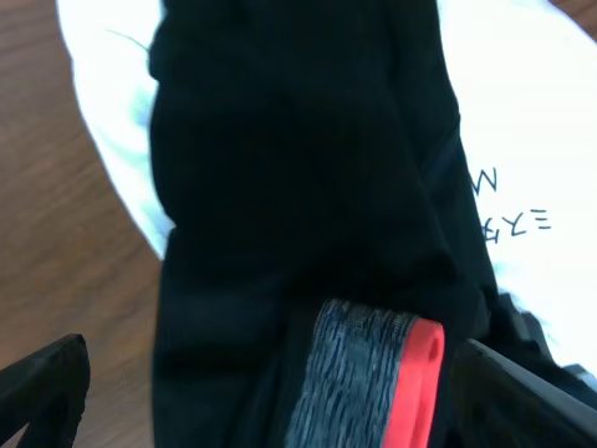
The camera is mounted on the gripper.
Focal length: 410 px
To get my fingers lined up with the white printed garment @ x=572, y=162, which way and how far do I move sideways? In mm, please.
169 mm right.
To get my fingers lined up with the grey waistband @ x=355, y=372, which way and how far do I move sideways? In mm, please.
30 mm right.
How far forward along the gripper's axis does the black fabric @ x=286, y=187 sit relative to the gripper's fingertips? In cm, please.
Roughly 12.0 cm.
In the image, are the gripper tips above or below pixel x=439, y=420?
Above.
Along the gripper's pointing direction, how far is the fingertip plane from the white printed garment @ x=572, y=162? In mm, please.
Roughly 148 mm.
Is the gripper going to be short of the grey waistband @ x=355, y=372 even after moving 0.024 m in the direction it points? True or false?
True.
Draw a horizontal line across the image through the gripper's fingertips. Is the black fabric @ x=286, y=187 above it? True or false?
True.
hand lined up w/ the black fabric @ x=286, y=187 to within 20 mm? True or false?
True.
